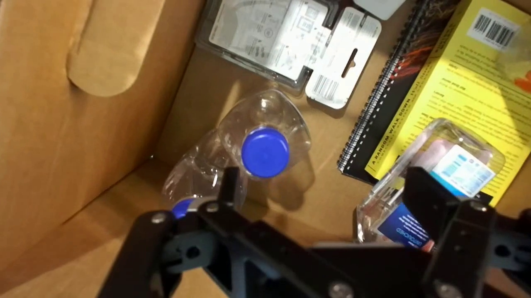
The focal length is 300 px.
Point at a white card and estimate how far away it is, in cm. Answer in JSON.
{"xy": [265, 37], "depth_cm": 32.1}
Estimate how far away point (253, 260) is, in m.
0.086
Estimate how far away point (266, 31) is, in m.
0.320
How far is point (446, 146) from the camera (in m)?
0.273
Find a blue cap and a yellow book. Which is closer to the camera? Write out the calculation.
Blue cap: at (265, 152), depth ≈ 19.2 cm
Yellow book: at (468, 95), depth ≈ 31.1 cm
Depths: 19.2 < 31.1
Closer to the camera: blue cap
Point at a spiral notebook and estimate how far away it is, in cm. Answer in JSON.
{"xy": [365, 124], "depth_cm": 35.5}
